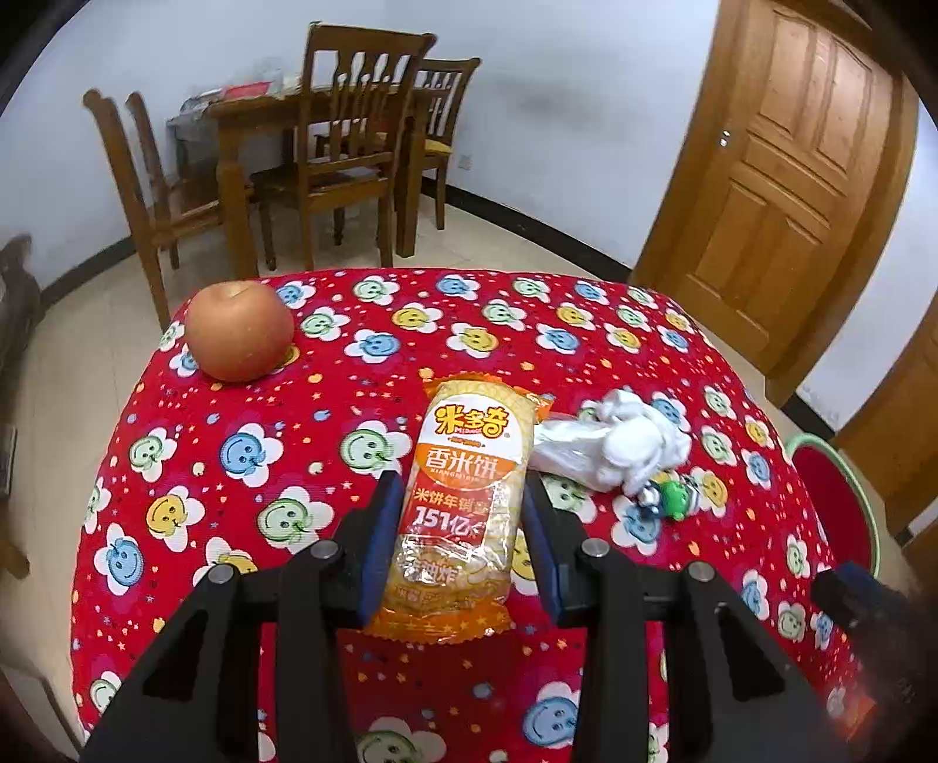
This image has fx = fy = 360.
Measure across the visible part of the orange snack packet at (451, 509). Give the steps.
Physical span ≈ 3.6 cm
Endpoints: (405, 498), (517, 526)
Span in the image = √((517 − 405)² + (526 − 498)²) = 115 px
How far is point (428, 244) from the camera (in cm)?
158.2
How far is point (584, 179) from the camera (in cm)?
141.4
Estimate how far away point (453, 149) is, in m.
1.77
